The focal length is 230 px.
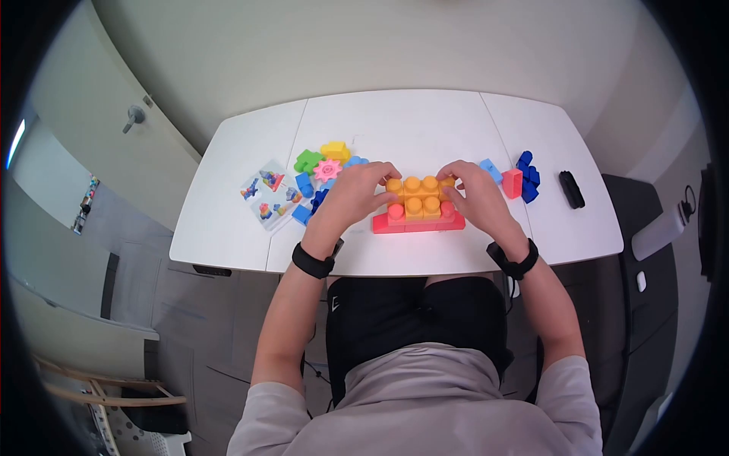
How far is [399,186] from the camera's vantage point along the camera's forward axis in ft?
1.324

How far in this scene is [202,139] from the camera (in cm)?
76.6

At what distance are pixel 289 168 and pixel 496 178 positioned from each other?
528 millimetres

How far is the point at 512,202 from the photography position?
1.519ft

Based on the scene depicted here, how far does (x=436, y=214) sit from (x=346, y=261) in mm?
207

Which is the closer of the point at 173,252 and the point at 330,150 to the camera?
the point at 330,150

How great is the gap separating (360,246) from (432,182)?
0.647 ft

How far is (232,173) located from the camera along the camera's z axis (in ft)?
2.072

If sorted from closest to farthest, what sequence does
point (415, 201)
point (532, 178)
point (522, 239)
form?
1. point (522, 239)
2. point (415, 201)
3. point (532, 178)

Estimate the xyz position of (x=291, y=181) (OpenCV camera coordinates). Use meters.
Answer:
(-0.181, -0.106, 0.581)

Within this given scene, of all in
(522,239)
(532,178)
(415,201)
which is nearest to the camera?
(522,239)

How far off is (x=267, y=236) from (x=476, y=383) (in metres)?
0.542

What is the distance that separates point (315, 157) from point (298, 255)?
0.974 feet

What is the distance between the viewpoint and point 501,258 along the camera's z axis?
0.338 meters

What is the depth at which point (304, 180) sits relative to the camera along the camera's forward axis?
1.777ft

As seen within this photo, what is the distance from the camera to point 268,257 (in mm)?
506

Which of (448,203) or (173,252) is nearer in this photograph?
(448,203)

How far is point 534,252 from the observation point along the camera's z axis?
0.276 metres

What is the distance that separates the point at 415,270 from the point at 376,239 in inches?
4.34

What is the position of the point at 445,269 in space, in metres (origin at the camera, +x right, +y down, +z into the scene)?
(0.185, 0.101, 0.481)

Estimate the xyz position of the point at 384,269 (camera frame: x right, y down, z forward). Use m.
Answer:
(0.049, 0.100, 0.488)

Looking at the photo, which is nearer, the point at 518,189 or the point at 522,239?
the point at 522,239

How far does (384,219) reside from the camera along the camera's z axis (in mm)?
470
